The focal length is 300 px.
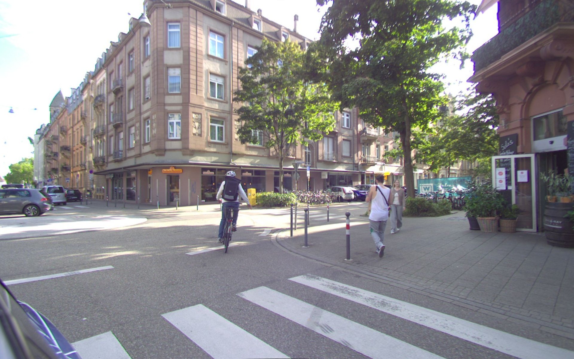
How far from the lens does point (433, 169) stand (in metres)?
46.9

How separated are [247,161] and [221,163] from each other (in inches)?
109

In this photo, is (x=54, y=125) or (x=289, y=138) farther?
(x=54, y=125)

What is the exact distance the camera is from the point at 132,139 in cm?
2854

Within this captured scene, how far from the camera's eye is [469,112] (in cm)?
3563

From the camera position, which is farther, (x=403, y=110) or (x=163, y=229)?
(x=403, y=110)

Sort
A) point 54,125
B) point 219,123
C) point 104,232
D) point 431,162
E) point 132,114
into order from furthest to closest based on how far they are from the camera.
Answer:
point 54,125, point 431,162, point 132,114, point 219,123, point 104,232

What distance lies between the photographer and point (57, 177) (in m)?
63.1

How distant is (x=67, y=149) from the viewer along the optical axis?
52176 mm

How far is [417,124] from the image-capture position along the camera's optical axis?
1709 cm

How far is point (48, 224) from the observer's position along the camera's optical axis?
1068cm

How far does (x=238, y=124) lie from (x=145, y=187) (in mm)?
9787

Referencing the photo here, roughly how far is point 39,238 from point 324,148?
29456 mm

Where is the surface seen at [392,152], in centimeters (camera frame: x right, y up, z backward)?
(1416, 332, -3857)

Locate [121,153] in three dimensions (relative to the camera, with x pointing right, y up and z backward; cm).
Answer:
(-1682, 256, -3123)

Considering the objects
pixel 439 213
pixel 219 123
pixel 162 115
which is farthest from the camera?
pixel 219 123

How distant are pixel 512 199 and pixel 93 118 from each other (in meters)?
46.7

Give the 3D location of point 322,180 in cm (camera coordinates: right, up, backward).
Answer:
(453, -23, -3396)

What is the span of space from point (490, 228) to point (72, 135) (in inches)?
2362

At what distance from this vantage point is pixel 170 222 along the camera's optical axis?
12247 millimetres

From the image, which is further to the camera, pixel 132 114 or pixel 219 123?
pixel 132 114

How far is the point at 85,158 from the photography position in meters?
43.9

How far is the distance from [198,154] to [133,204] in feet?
24.2
